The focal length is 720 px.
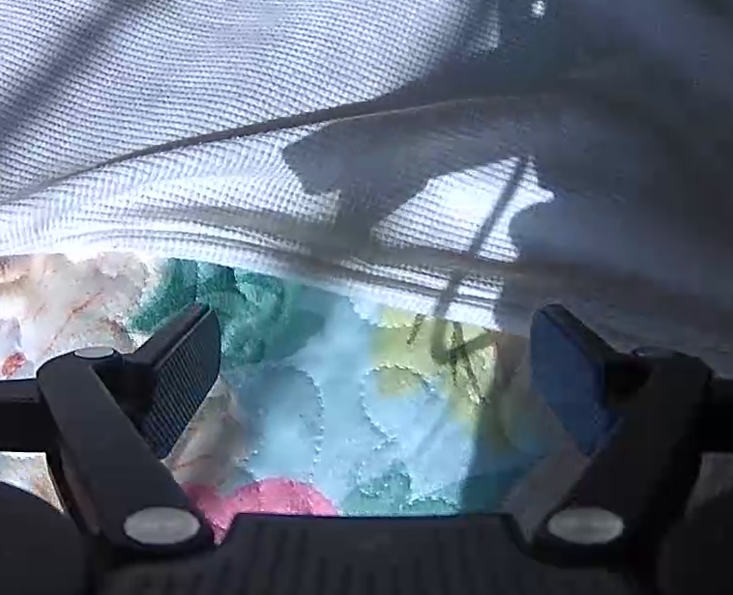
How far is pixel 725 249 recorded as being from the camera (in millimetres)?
227

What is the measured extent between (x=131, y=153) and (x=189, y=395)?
0.125m

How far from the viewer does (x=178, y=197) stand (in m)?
0.218

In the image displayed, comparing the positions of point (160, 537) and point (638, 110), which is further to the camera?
point (638, 110)

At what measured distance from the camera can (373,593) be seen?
59 mm

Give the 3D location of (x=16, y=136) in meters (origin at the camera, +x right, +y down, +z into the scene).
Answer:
(-0.121, -0.051, 0.224)

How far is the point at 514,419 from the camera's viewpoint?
22.2 cm

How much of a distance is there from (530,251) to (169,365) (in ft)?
0.476

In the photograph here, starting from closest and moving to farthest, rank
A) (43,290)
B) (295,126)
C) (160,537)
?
(160,537)
(43,290)
(295,126)

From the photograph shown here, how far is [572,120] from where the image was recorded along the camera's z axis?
0.244 metres

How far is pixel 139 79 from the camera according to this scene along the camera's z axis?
0.236 metres

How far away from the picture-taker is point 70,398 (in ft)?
0.295

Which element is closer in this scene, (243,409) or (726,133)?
(243,409)

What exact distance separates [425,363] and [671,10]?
0.597 ft

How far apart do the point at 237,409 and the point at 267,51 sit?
0.408 ft

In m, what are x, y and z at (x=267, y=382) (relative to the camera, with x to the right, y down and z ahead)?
(-0.030, 0.027, 0.222)

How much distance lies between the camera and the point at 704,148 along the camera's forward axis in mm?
246

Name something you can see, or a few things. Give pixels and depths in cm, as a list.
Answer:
- quilt (351, 423): 22.0 cm
- shirt (264, 17): 25.1 cm
